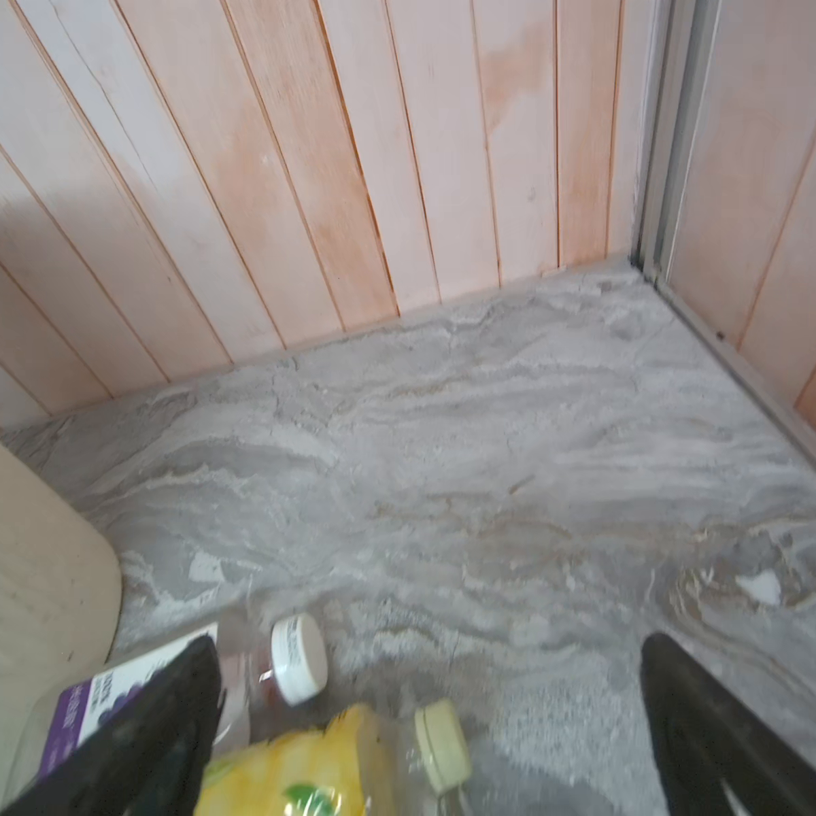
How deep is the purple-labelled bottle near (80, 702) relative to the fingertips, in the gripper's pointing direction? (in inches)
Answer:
About 3.6 inches, forward only.
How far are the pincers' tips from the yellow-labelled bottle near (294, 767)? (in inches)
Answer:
My estimate: 5.7 inches.
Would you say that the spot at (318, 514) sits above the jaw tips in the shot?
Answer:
Yes.
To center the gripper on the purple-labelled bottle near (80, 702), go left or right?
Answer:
That's left.
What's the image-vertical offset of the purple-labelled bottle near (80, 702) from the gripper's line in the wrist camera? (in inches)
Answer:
6.3 inches down in the wrist view.
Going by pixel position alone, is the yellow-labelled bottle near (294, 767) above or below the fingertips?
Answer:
In the image, the yellow-labelled bottle near (294, 767) is below the fingertips.
